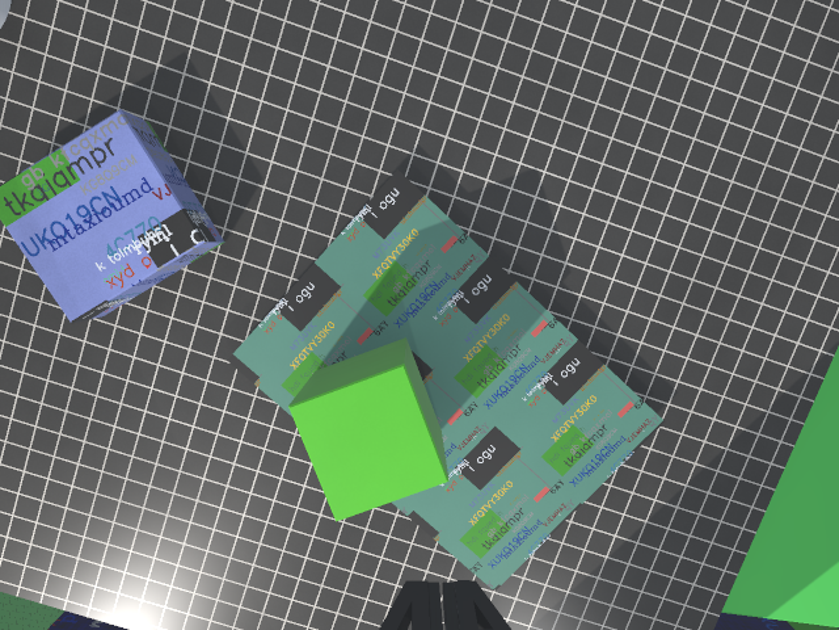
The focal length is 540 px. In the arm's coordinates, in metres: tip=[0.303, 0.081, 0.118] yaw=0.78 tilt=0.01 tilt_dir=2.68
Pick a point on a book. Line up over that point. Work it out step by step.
Book: pixel (475, 370)
Spot straight below the gripper: (429, 446)
Offset right in the picture ≈ 0.023 m
Offset up in the picture ≈ 0.015 m
Picture right, in the arm's axes = (cos(yaw), sin(yaw)) = (cos(0.78), sin(0.78)) = (0.711, 0.703)
Picture up, in the arm's axes = (-sin(yaw), cos(yaw)) = (-0.703, 0.711)
Move = offset right × picture right + offset up × picture up = 0.023 × (0.711, 0.703) + 0.015 × (-0.703, 0.711) = (0.006, 0.027) m
Goal = tip + move = (0.303, 0.081) + (0.006, 0.027) = (0.309, 0.108) m
Distance to move = √(0.006² + 0.027²) = 0.028 m
Lined up to begin with (within 0.02 m)? 0.028 ≥ 0.02, so no
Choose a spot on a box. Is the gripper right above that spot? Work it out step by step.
Box: pixel (106, 217)
Spot straight below the gripper: (429, 446)
Offset right in the picture ≈ -0.136 m
Offset up in the picture ≈ 0.085 m
Picture right, in the arm's axes = (cos(yaw), sin(yaw)) = (cos(0.78), sin(0.78)) = (0.711, 0.703)
Picture up, in the arm's axes = (-sin(yaw), cos(yaw)) = (-0.703, 0.711)
Move = offset right × picture right + offset up × picture up = -0.136 × (0.711, 0.703) + 0.085 × (-0.703, 0.711) = (-0.156, -0.035) m
Goal = tip + move = (0.303, 0.081) + (-0.156, -0.035) = (0.147, 0.046) m
Distance to move = √((-0.156)² + (-0.035)²) = 0.160 m
Lined up (within 0.02 m)? 0.160 ≥ 0.02, so no
